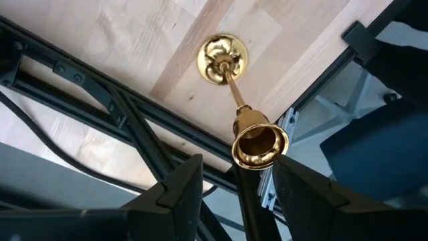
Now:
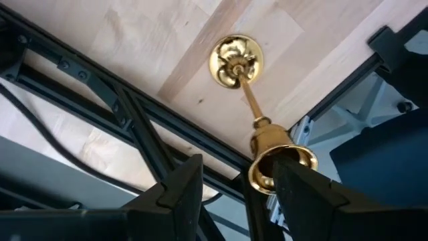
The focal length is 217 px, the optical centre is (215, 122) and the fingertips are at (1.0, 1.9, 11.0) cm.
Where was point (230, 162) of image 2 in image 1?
[222, 155]
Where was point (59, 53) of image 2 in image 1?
[54, 58]
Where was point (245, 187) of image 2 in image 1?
[237, 177]
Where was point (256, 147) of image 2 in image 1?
[237, 129]
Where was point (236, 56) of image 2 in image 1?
[222, 54]
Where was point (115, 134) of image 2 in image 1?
[111, 133]
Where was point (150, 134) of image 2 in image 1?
[147, 132]
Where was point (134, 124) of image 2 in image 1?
[130, 122]
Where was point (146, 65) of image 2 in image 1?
[137, 66]
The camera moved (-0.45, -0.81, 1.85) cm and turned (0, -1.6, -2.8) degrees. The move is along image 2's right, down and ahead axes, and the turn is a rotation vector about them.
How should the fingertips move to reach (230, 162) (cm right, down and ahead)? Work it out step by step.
In image 1: (222, 155)
Lens distortion: small
Without the rotation = (222, 155) rotated by (0, 1.6, 2.8) degrees = (226, 155)
Disparity in y = 155 - 162 = -7 px, too small to triangulate
Depth by eye ≈ 34.7 cm
Right of the camera = (x - centre x) · depth / focal length = (230 - 215) · 34.7 / 217 = 2.4 cm
Down from the camera = (y - centre y) · depth / focal length = (162 - 122) · 34.7 / 217 = 6.4 cm
Offset = (right, down, depth) - fingertips = (2.4, 6.4, 34.7) - (1.0, 1.9, 11.0) = (1.4, 4.5, 23.7) cm
Between the fingers? no
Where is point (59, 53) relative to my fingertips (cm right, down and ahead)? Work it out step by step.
In image 1: (54, 58)
Lens distortion: small
Without the rotation = (54, 58) rotated by (0, 1.6, 2.8) degrees = (66, 52)
Disparity in x = 66 - 59 = 7 px, too small to triangulate
Depth by eye ≈ 24.8 cm
Right of the camera ≈ -18.1 cm
Down from the camera ≈ -8.0 cm
Offset = (right, down, depth) - fingertips = (-18.1, -8.0, 24.8) - (1.0, 1.9, 11.0) = (-19.1, -9.9, 13.8) cm
Between the fingers? no
